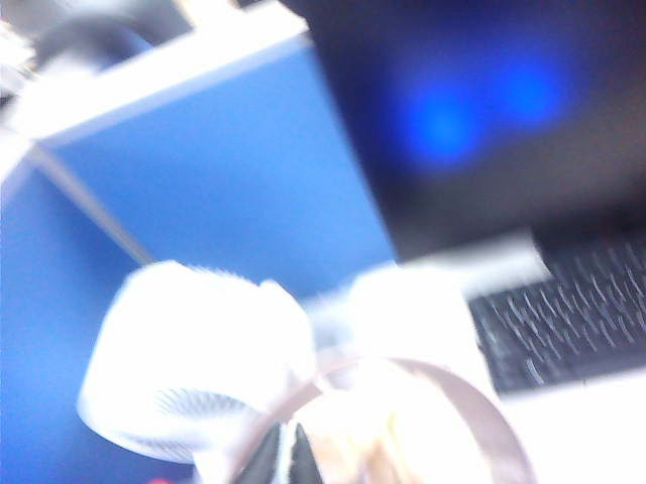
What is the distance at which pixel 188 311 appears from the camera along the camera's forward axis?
0.467 metres

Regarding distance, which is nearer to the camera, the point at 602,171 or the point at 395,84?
the point at 395,84

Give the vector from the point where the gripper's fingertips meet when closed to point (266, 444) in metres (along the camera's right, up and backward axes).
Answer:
(-0.003, 0.000, 0.009)

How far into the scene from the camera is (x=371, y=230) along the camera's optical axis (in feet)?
2.194

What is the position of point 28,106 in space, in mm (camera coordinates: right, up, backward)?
(-394, 179, -598)

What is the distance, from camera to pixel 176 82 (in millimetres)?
491

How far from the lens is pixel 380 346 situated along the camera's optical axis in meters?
0.616

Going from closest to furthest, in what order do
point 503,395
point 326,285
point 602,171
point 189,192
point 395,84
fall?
1. point 395,84
2. point 602,171
3. point 503,395
4. point 189,192
5. point 326,285

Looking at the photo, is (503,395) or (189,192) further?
(189,192)

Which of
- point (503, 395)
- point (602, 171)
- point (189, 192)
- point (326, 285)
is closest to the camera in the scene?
point (602, 171)

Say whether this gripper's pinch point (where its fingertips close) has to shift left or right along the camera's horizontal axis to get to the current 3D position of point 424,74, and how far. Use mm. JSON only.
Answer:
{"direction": "right", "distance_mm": 78}

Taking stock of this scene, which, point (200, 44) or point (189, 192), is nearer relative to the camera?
point (200, 44)

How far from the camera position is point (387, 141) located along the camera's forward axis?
1.254 ft

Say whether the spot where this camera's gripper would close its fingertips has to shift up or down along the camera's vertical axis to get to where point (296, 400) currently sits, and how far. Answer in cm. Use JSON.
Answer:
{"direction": "down", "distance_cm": 7.9}

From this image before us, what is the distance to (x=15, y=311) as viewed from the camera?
46.0 centimetres

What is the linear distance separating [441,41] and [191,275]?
0.346 meters

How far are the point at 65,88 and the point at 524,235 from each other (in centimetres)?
59.6

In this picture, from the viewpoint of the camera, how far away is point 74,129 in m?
0.527

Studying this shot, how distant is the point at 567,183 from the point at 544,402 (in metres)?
0.237

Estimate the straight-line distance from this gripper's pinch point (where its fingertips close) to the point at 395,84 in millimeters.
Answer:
302

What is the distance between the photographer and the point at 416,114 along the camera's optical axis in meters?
0.365

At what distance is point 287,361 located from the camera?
513mm

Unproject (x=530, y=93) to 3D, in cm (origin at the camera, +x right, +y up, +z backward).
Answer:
(15.4, 11.7, -35.8)

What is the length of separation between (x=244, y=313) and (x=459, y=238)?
0.242 meters

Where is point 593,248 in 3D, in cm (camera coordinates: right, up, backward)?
(31.7, -0.6, -55.9)

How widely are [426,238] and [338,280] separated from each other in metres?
0.290

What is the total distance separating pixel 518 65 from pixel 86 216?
0.536 meters
